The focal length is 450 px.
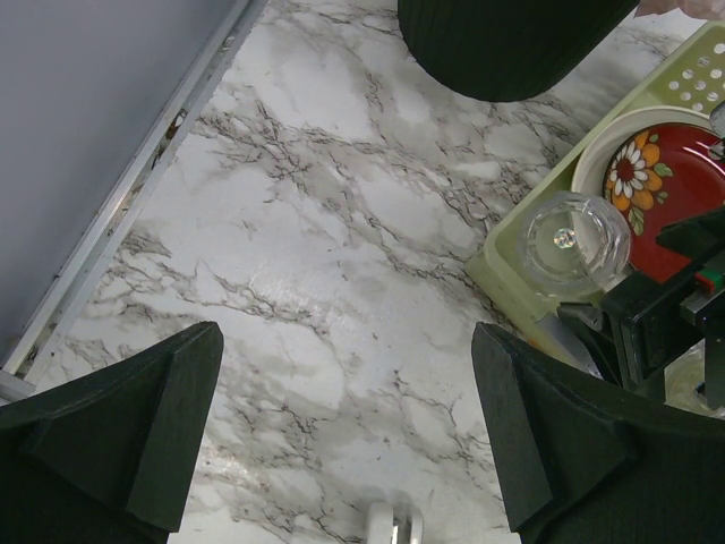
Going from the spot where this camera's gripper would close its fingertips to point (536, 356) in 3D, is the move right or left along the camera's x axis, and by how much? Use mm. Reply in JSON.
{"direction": "right", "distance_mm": 48}

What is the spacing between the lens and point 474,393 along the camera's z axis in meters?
0.362

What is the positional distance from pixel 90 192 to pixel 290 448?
0.273 meters

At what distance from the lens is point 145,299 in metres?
0.353

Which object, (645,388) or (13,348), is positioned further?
(13,348)

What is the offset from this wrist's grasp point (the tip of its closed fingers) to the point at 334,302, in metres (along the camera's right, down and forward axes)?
(-0.019, 0.001, 0.217)

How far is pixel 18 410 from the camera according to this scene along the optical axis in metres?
0.076

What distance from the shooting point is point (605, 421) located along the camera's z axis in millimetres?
69

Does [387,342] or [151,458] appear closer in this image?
[151,458]

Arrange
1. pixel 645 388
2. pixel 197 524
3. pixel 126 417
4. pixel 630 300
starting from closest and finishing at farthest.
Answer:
pixel 126 417 → pixel 630 300 → pixel 645 388 → pixel 197 524

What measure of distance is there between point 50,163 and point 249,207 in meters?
0.146

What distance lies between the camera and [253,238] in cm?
37.0

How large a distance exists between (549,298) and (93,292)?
13.69 inches

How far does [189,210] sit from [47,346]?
153mm

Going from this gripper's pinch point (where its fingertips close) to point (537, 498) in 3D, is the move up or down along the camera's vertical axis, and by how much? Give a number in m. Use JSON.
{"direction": "down", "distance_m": 0.029}

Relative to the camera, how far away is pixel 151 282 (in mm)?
356

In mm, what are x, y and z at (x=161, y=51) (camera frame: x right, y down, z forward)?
(-176, -195, 378)

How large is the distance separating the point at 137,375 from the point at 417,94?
14.91 inches

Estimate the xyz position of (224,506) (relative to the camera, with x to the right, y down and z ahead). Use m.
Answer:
(-0.106, 0.171, 0.330)

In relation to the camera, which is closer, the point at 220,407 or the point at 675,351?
the point at 675,351

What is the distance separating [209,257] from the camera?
1.192 ft

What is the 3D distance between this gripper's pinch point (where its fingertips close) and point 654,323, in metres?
0.118

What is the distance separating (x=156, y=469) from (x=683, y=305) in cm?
18.3

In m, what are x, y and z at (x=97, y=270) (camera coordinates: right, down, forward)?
(-0.217, -0.006, 0.356)

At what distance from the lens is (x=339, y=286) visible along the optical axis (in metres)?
0.369

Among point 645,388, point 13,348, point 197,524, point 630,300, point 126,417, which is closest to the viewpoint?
point 126,417

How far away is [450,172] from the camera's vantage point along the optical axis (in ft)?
1.303
